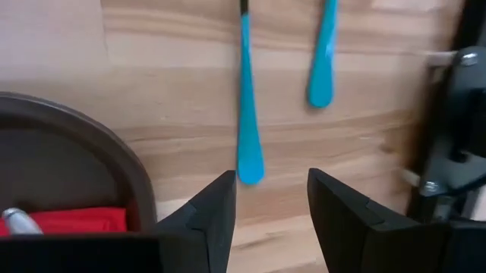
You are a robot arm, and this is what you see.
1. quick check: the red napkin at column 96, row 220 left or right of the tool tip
Looks like left.
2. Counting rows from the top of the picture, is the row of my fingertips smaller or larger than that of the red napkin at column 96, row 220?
The row number is smaller for the fingertips.
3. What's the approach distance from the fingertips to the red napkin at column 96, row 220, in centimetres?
Around 2.0 cm to go.
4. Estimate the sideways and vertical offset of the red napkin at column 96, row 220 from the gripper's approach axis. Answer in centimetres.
Move the gripper 9.9 cm to the left and 4.0 cm down.
